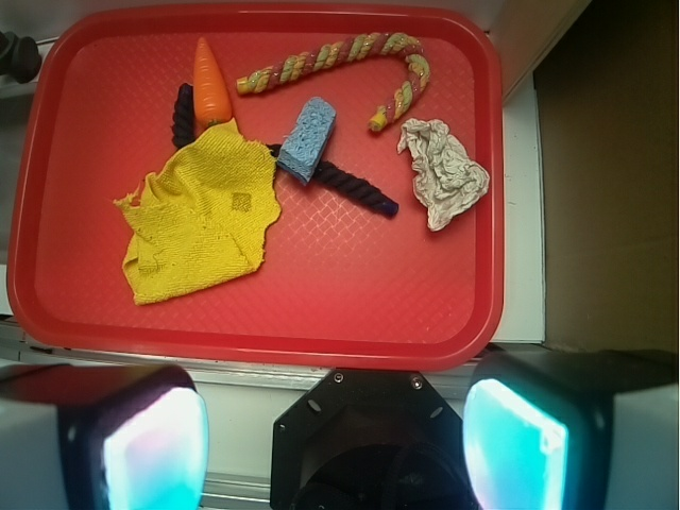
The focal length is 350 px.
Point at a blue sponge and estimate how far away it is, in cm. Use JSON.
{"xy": [307, 138], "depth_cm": 26.0}
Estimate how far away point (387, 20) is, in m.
0.29
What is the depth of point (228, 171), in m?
0.28
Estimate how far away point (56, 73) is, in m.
0.30
